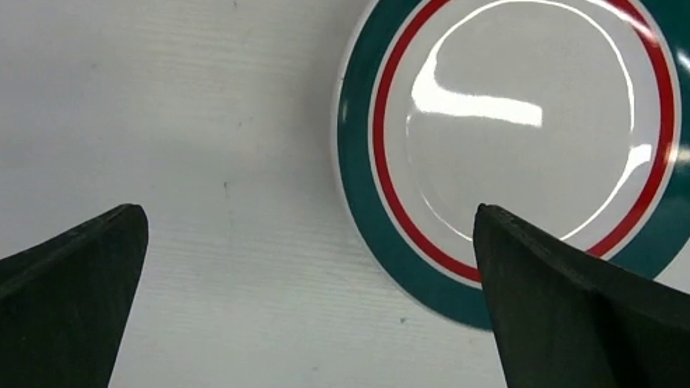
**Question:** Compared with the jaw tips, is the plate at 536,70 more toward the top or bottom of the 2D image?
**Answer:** Top

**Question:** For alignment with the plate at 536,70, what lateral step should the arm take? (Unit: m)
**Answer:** Right by 0.12 m

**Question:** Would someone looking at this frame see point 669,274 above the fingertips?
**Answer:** No

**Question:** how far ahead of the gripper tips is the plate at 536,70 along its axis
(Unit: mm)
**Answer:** 139 mm

